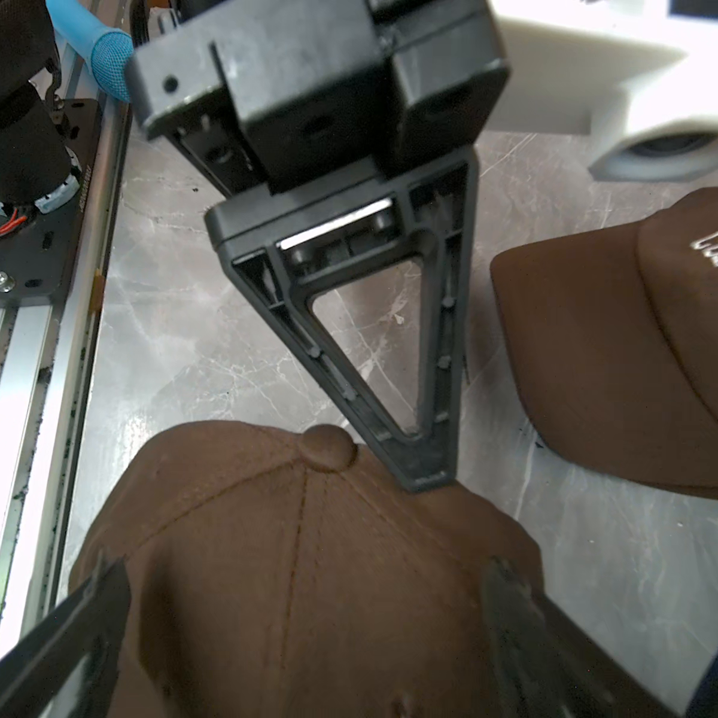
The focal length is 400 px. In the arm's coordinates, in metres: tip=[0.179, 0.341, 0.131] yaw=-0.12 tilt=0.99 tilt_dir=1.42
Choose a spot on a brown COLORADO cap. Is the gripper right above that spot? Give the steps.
Brown COLORADO cap: at (676, 348)
Spot straight below the gripper: (293, 592)
Gap right in the picture ≈ 0.200 m
Gap up in the picture ≈ 0.107 m
Picture right, in the arm's axes = (cos(yaw), sin(yaw)) = (cos(-0.12), sin(-0.12)) = (0.993, -0.120)
Picture up, in the arm's axes = (-sin(yaw), cos(yaw)) = (0.120, 0.993)
Move = gap right · picture right + gap up · picture up = 0.200 · (0.993, -0.120) + 0.107 · (0.120, 0.993) = (0.211, 0.082) m
Goal = tip + move = (0.179, 0.341) + (0.211, 0.082) = (0.390, 0.423) m
Distance to move = √(0.211² + 0.082²) = 0.226 m
Lined up (within 0.02 m)? 0.226 ≥ 0.02, so no
